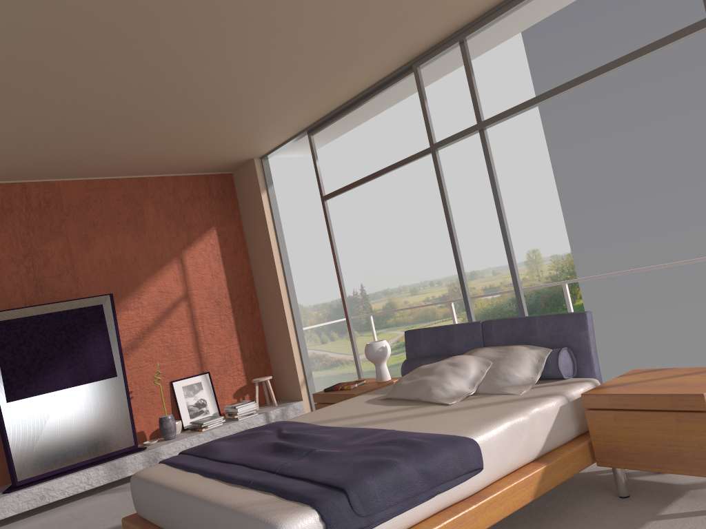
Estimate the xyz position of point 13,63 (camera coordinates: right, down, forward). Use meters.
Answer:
(-2.10, -1.24, 3.78)

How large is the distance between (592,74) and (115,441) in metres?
5.17

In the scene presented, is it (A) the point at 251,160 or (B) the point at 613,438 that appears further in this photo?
(A) the point at 251,160

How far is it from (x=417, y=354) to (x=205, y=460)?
2.00m

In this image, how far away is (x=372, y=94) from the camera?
563 centimetres

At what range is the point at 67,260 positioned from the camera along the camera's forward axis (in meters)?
6.32

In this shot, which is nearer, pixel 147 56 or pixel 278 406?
pixel 147 56

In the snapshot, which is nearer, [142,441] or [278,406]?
[142,441]

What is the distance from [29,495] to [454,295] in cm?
1976

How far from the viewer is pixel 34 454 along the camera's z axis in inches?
214

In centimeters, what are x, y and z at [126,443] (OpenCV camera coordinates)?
(-219, 173, 590)

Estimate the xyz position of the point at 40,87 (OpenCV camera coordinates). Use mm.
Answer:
(-2137, -1213, 4179)

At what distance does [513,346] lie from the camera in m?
3.94

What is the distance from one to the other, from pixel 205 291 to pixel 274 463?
4.47 metres

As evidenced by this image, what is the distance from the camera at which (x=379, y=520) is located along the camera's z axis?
7.95 feet

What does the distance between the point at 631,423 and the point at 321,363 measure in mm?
21253

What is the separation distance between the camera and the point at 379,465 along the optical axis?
101 inches

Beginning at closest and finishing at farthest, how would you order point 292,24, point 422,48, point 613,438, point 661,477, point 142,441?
point 613,438, point 661,477, point 292,24, point 422,48, point 142,441

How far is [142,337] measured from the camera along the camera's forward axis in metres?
6.64

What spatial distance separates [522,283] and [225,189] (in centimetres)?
1821

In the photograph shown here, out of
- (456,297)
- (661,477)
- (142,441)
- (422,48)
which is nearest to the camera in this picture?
(661,477)

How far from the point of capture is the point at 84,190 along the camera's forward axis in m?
6.54

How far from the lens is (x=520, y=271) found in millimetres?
23782
